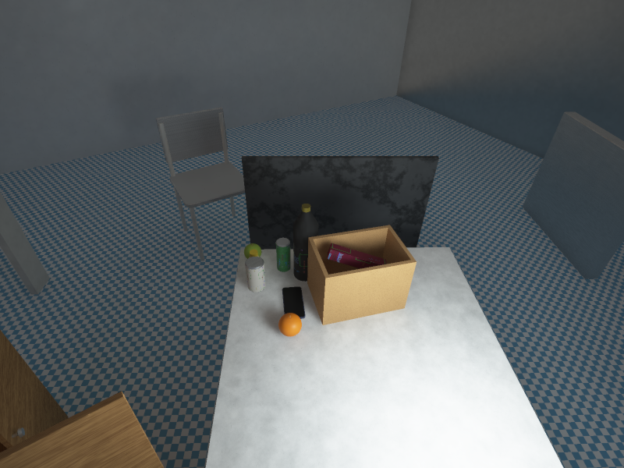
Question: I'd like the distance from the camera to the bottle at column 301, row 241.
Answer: 1.29 metres

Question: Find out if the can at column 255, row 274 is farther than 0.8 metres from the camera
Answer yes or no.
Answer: yes

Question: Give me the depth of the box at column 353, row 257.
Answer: 1.22 metres

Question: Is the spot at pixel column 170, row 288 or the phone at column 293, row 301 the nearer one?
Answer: the phone at column 293, row 301

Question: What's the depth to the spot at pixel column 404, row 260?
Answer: 1.23 metres

